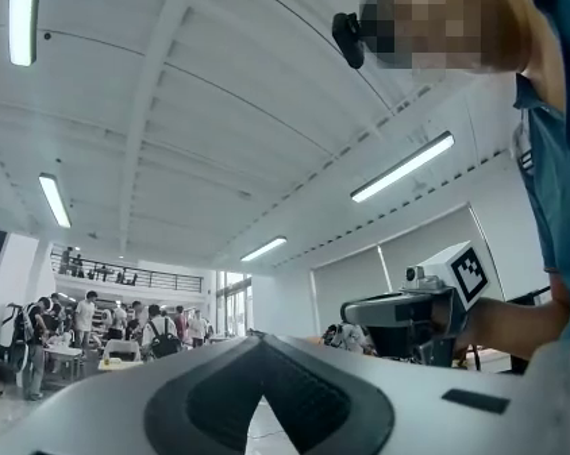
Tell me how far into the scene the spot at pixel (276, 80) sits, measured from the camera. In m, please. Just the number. 1.33
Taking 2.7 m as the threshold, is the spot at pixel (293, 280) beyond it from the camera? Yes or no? Yes
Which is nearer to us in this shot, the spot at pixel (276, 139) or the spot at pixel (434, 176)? spot at pixel (276, 139)
